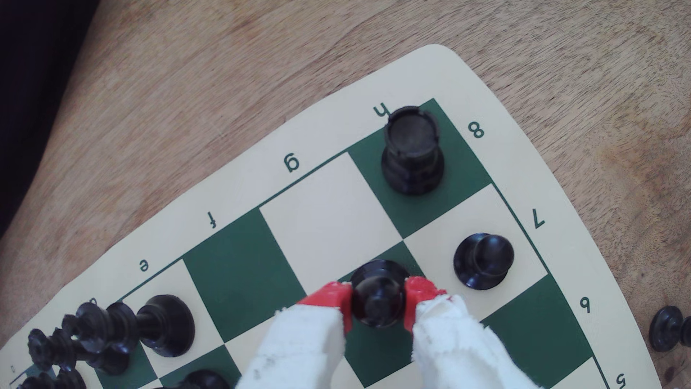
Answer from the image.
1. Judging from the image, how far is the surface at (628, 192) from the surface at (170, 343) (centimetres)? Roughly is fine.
18 centimetres.
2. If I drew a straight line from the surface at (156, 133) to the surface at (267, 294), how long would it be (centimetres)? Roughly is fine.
9 centimetres.
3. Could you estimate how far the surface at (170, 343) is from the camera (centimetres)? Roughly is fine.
14 centimetres.
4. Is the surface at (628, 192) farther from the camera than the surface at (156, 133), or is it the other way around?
The surface at (156, 133).
